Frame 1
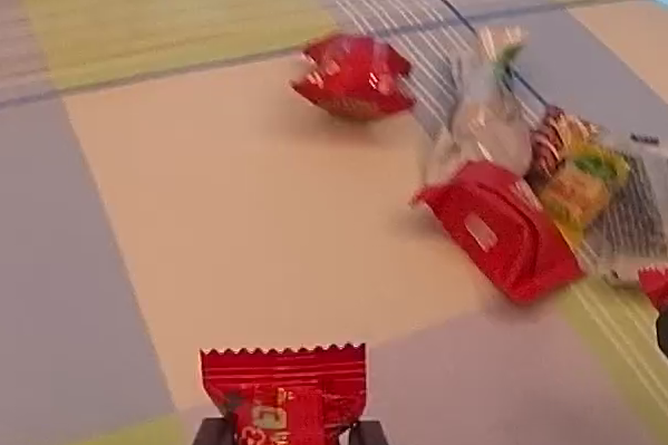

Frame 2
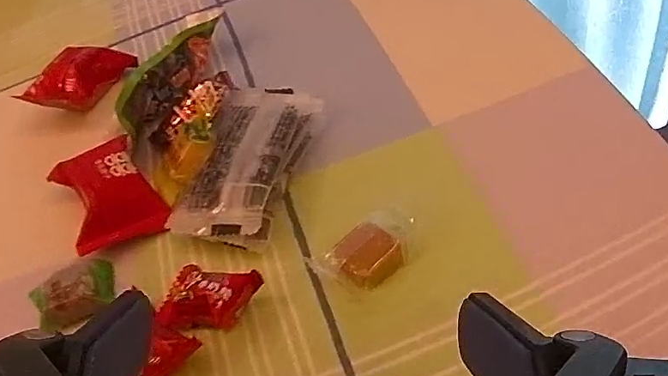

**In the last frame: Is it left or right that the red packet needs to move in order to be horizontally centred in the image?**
Right

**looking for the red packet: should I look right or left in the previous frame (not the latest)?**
Right

